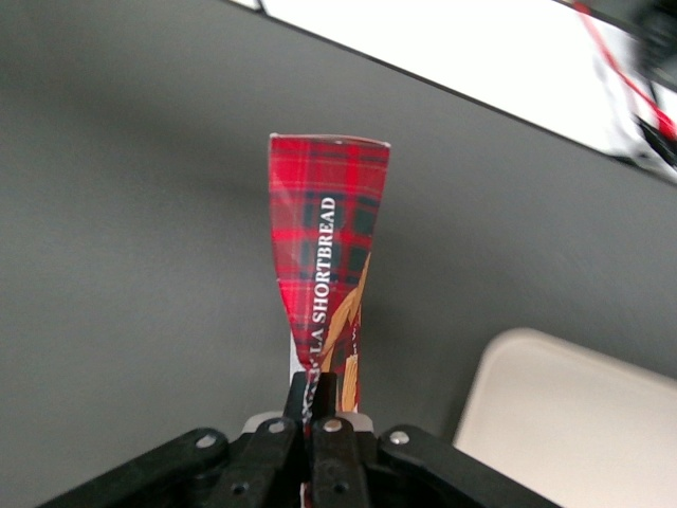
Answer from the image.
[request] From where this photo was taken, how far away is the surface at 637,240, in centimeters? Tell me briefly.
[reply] Estimated at 33.3 cm.
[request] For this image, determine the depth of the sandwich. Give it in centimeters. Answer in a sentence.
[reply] There isn't a sandwich in this view.
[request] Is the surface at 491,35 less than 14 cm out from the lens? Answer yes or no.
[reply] no
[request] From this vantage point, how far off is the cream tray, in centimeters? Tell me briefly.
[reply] Roughly 32.7 cm from the viewpoint.
